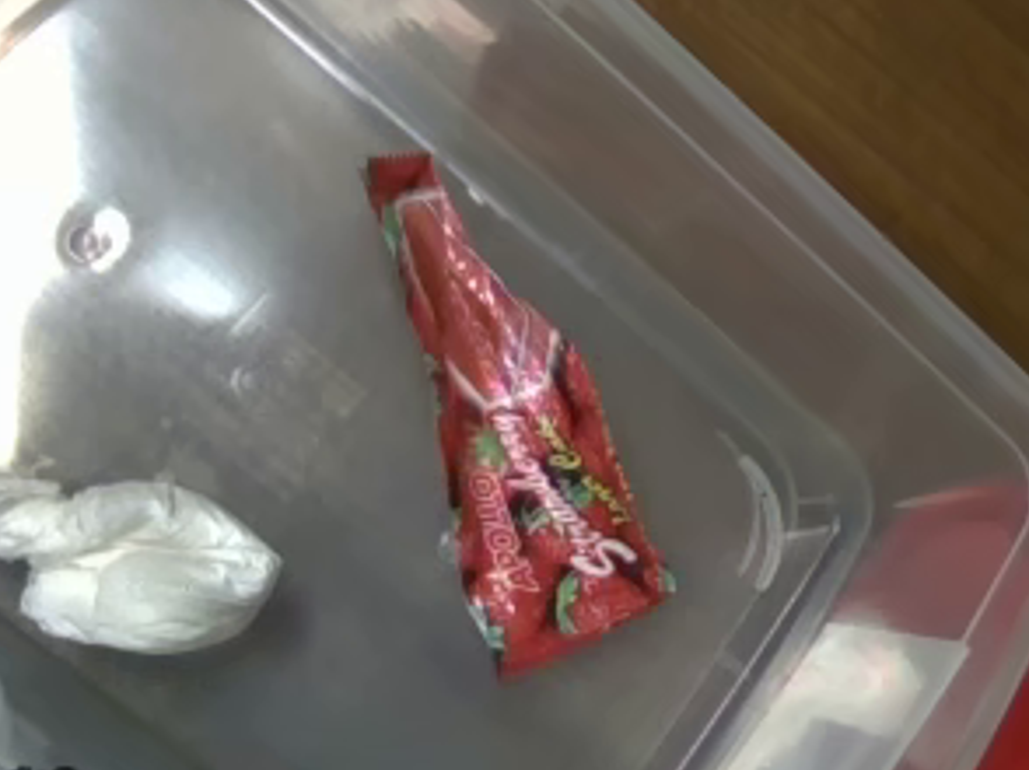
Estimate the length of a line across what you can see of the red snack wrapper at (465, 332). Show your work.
Actual span ≈ 13.6 cm
Opposite edges: (396, 158), (590, 642)
Apparent span = √((590 − 396)² + (642 − 158)²) = 521 px
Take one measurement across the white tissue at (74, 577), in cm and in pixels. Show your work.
Actual span ≈ 3.2 cm
Opposite edges: (70, 639), (81, 493)
Apparent span = √((81 − 70)² + (639 − 493)²) = 146 px
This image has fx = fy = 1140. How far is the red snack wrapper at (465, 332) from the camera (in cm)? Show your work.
Depth = focal length × actual span / apparent span = 1140 × 13.6 / 521 = 29.8 cm
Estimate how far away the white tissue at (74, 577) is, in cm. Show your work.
Depth = focal length × actual span / apparent span = 1140 × 3.2 / 146 = 25.0 cm
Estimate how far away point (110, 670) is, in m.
0.268
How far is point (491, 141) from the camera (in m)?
0.314
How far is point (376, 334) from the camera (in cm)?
30.3
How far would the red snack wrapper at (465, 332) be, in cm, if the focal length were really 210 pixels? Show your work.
Depth = focal length × actual span / apparent span = 210 × 13.6 / 521 = 5.5 cm
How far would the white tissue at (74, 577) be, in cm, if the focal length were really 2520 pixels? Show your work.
Depth = focal length × actual span / apparent span = 2520 × 3.2 / 146 = 55.2 cm
